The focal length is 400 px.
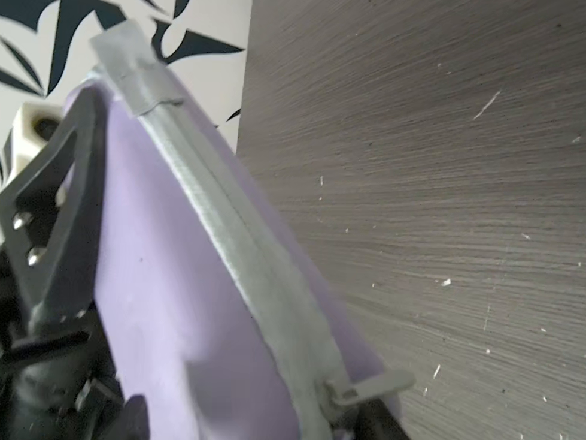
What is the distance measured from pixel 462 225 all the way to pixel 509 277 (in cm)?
4.4

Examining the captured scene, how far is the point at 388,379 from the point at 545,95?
22.9 centimetres

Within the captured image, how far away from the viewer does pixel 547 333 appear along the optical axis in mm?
238

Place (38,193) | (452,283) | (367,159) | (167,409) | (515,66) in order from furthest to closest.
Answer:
(367,159) > (452,283) > (515,66) > (38,193) > (167,409)

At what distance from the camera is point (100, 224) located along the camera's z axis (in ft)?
0.464

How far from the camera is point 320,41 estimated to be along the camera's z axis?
46.7cm

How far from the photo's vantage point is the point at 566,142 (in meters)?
0.234

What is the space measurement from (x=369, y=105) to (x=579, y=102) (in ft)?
0.593

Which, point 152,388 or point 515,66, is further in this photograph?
point 515,66

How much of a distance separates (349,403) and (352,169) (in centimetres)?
33.2

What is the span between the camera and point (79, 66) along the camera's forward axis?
1.844 feet

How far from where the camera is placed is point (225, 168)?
0.332 feet

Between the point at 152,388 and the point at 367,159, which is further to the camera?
the point at 367,159

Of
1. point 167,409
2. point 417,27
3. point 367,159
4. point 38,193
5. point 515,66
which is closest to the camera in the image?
point 167,409

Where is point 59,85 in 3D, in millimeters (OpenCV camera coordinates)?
(-339, -182, 550)

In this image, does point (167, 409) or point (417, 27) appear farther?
point (417, 27)

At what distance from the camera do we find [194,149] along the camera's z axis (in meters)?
0.101

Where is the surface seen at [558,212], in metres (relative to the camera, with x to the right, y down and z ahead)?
(0.148, -0.005, 0.236)

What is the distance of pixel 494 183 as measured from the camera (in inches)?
10.60

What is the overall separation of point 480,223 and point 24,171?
26.3 centimetres

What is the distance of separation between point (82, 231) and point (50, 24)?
1.818 ft

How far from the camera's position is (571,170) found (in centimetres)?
23.2

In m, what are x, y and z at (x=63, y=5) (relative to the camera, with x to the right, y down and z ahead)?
(-0.338, -0.292, 0.547)
